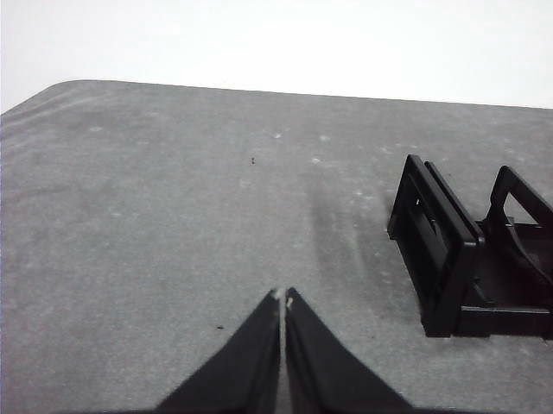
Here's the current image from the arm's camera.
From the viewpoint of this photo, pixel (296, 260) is 32.1 centimetres away.
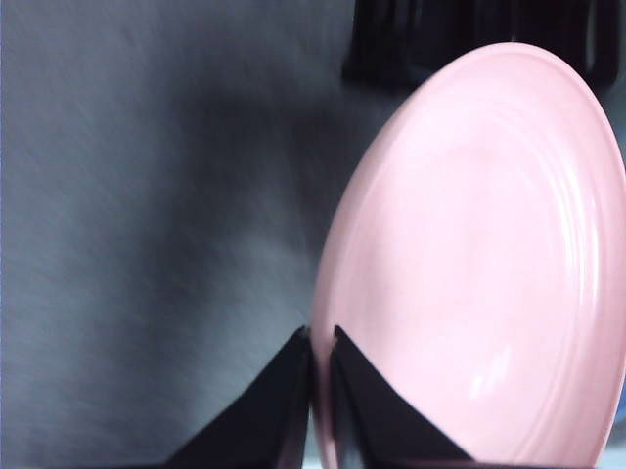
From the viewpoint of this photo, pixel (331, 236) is 10.9 centimetres away.
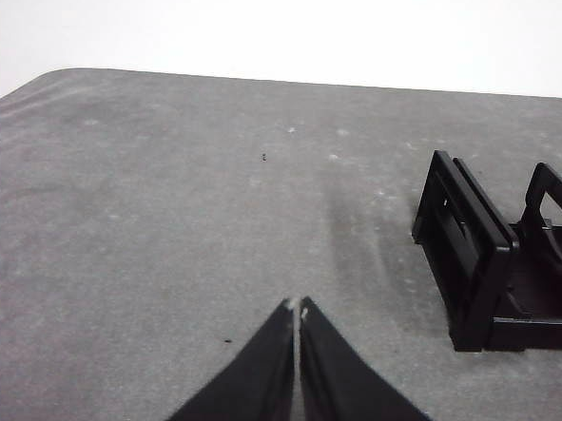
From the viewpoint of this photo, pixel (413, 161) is 48.0 centimetres away.
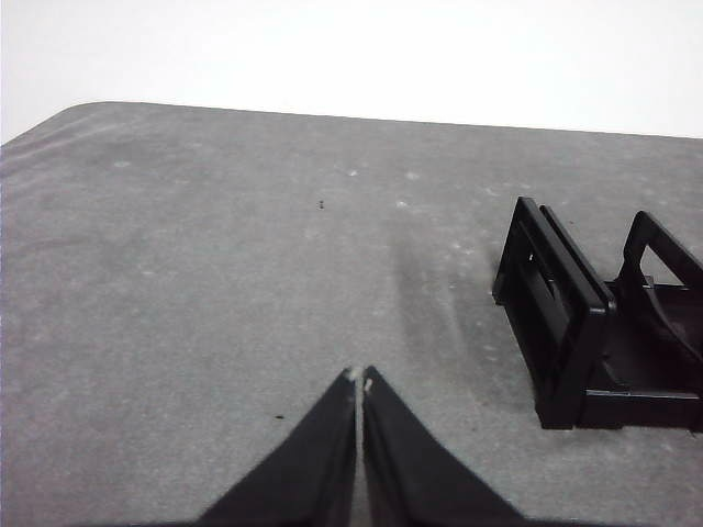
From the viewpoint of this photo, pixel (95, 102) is 69.0 centimetres away.
